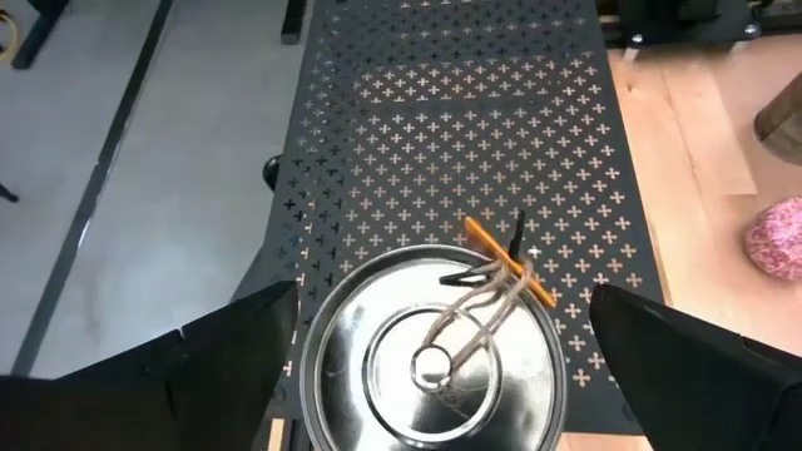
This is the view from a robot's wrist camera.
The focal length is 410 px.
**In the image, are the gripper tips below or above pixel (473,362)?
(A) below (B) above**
B

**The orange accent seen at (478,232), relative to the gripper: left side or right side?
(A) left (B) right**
B

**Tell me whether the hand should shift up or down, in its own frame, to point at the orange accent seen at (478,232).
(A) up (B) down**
B

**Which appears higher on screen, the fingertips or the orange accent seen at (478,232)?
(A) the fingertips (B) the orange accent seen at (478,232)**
B

